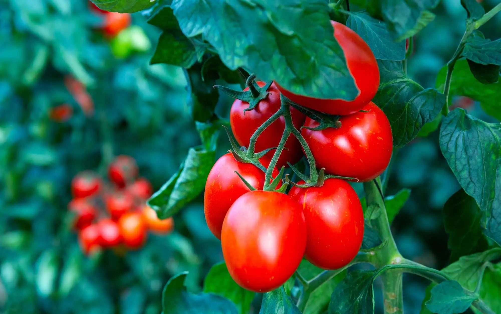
Operator: Next: overall length of the cluster of tomatoes at 306,210. (in millimetres)
Robot: 169 millimeters
Operator: Before I do anything, I need to know how wide the tomato at 263,239 is. (in millimetres)
Robot: 50 millimeters
Operator: Can I get the width of the cluster of tomatoes at 306,210 (millimetres)?
Robot: 104 millimeters
Operator: What's the camera's distance to the tomato leaf at 405,103 (millimetres)?
Robot: 500 millimeters
